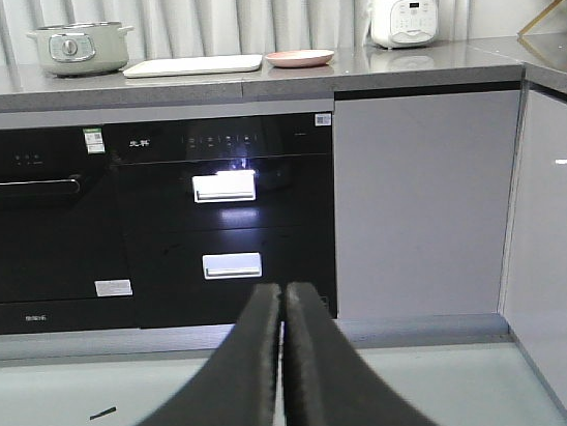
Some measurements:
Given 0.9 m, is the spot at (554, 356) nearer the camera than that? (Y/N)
N
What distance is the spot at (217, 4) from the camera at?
177 cm
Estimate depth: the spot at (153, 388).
149 cm
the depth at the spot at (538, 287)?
129 cm
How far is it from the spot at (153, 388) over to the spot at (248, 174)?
67 cm
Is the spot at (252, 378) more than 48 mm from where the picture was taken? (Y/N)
Y
